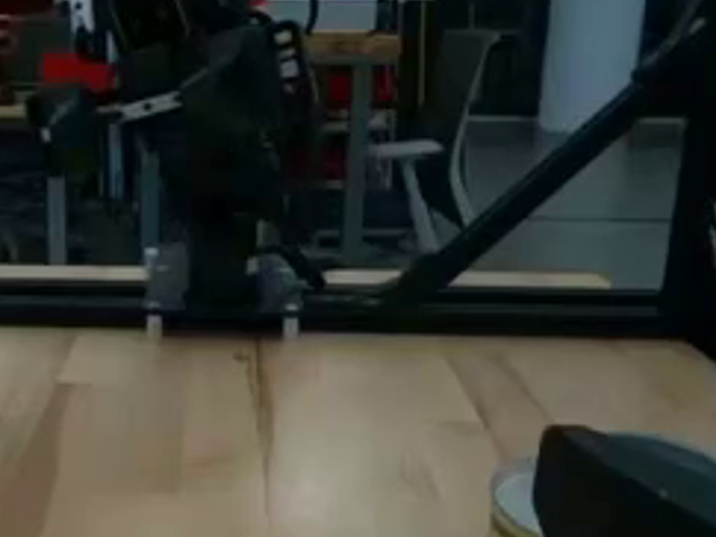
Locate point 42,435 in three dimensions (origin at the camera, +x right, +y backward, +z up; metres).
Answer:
(-0.192, -0.560, -0.102)

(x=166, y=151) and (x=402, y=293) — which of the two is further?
(x=402, y=293)

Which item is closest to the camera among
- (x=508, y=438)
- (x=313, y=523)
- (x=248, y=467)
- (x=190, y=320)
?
(x=313, y=523)

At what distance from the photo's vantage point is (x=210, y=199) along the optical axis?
0.739 m

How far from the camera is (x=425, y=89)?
378.2cm

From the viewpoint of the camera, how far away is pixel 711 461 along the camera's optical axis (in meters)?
0.410

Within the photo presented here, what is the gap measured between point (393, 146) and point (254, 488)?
116.11 inches

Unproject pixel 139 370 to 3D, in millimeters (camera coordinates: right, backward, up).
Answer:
(-158, -677, -74)

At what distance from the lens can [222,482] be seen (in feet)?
1.719

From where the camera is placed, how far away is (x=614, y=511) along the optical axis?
10.1 centimetres

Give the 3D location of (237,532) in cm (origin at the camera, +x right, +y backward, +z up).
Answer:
(-6.1, -47.7, -13.3)

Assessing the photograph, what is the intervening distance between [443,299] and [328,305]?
105mm

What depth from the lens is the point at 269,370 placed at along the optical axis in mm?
697

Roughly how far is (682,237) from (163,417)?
0.442 m

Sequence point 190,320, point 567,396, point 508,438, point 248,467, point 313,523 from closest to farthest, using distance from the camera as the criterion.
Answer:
1. point 313,523
2. point 248,467
3. point 508,438
4. point 567,396
5. point 190,320

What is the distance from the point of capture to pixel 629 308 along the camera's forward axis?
0.843 m

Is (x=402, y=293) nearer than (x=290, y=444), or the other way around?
(x=290, y=444)

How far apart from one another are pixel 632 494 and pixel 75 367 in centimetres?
62.2

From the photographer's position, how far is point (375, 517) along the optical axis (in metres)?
0.506

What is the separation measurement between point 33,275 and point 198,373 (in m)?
0.263

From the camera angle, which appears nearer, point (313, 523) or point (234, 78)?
point (313, 523)

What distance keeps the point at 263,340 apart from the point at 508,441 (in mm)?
227

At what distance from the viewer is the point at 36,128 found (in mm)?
589
